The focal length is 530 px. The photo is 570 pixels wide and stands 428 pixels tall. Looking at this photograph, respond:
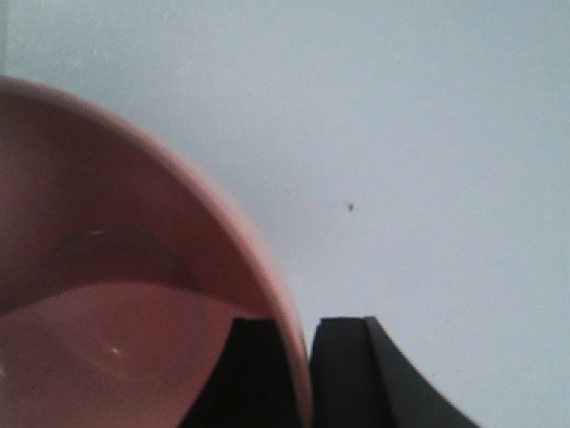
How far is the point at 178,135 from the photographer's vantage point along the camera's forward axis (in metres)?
0.272

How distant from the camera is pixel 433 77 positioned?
29.1cm

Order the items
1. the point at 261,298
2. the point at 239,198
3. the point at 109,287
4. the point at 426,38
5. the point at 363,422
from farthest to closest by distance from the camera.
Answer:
the point at 426,38
the point at 239,198
the point at 261,298
the point at 109,287
the point at 363,422

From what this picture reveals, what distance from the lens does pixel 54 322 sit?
0.554 ft

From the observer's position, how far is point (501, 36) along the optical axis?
0.980 ft

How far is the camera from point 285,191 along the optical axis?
0.901 feet

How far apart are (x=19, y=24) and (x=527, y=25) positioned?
0.885 ft

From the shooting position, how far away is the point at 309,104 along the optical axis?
281 millimetres

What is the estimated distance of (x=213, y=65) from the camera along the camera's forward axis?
0.278 metres

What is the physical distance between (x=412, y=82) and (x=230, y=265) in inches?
6.21

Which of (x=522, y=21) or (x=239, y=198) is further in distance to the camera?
(x=522, y=21)

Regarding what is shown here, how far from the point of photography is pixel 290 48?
0.284 meters

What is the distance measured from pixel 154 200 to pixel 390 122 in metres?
0.161

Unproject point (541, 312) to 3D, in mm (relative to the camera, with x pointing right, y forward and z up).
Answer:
(136, 283, -52)

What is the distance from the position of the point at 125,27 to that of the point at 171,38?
2.3cm

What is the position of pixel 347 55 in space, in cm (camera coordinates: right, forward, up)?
(3.4, 28.7, 8.5)

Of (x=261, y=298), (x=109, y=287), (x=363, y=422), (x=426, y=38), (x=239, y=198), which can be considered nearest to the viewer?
(x=363, y=422)

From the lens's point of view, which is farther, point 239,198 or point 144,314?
point 239,198

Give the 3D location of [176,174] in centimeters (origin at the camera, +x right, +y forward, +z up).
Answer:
(-5.3, 26.0, 1.9)

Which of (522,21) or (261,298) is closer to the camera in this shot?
(261,298)

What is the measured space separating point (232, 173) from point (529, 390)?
7.50 inches

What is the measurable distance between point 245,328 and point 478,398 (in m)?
0.213

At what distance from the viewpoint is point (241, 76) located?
10.97 inches
